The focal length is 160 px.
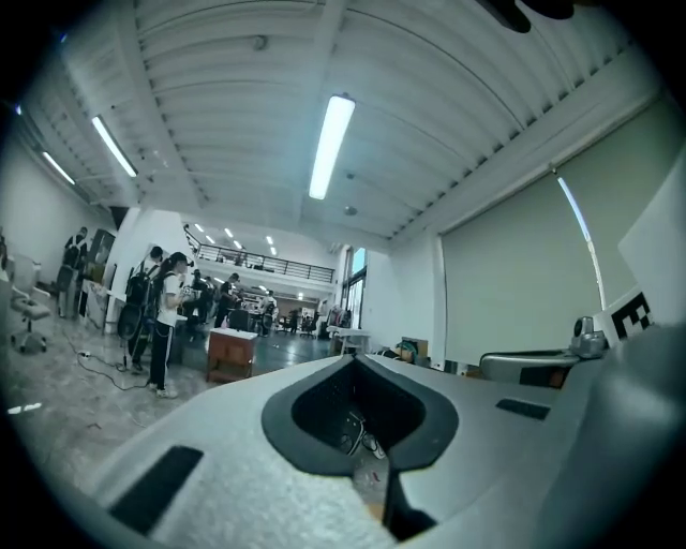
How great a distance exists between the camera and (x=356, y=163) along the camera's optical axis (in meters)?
1.666

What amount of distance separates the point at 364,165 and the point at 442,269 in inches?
67.80

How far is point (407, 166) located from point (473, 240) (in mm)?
1222

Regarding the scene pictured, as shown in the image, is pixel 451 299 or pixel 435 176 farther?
pixel 451 299

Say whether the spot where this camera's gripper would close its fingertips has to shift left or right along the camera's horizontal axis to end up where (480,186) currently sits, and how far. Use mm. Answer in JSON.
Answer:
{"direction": "right", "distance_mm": 1483}

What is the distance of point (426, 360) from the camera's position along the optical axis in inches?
66.96

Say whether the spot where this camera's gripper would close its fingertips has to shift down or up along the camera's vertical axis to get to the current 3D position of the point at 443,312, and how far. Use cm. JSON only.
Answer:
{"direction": "down", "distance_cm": 45.3}

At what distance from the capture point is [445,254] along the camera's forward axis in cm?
218.4

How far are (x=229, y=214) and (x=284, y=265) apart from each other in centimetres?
250.3

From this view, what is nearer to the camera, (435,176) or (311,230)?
(435,176)

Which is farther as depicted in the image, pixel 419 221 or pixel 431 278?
pixel 419 221

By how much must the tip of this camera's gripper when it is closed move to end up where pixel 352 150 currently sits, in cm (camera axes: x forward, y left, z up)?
(139.3, -2.5, 139.2)

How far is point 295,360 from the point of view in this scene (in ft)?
9.315

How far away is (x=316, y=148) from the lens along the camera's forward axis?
1.214 metres

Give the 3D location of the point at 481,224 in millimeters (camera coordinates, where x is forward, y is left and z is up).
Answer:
(1645, -1651, 624)

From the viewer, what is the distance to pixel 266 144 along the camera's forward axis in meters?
1.412

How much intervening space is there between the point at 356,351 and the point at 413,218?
2950 mm

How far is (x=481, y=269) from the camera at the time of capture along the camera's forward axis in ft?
5.246

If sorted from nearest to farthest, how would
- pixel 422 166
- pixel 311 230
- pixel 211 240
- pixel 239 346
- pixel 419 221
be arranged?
1. pixel 422 166
2. pixel 239 346
3. pixel 419 221
4. pixel 311 230
5. pixel 211 240

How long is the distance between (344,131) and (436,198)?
1611mm

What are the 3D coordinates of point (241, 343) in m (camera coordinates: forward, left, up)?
(1.840, 1.427, -0.920)

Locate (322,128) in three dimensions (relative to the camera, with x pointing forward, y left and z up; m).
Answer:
(1.019, 0.213, 1.162)

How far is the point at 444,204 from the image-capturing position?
6.297ft

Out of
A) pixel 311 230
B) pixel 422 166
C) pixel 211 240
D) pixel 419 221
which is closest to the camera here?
pixel 422 166

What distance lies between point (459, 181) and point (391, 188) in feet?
2.886

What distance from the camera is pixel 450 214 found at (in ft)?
6.417

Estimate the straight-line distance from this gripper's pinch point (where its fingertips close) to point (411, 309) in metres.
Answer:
2.517
